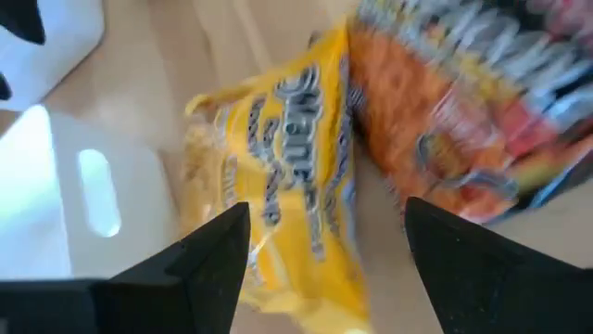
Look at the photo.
<question>What's the spacing between the jaw tips and the yellow packet at (288, 200)? Roughly is fine.</question>
<answer>3 centimeters.</answer>
